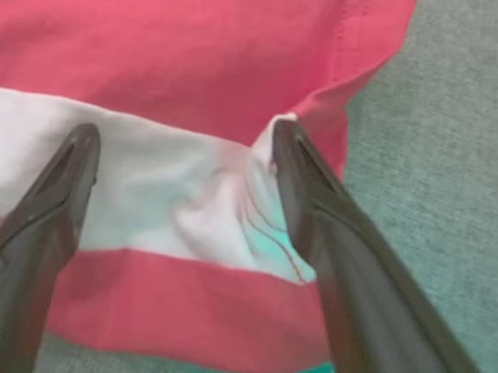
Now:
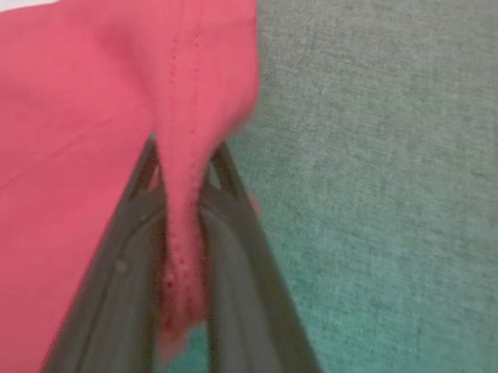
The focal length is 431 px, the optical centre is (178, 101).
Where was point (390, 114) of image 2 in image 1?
out of view
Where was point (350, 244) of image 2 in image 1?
out of view
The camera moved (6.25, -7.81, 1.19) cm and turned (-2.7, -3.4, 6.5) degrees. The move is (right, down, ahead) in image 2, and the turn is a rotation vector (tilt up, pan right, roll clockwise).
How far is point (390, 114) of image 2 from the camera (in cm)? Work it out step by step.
Match in image 1: out of view, so can't triangulate
Depth by eye ≈ 13.5 cm
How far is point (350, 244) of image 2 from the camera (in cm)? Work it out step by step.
Match in image 1: out of view, so can't triangulate
Depth by eye ≈ 12.1 cm
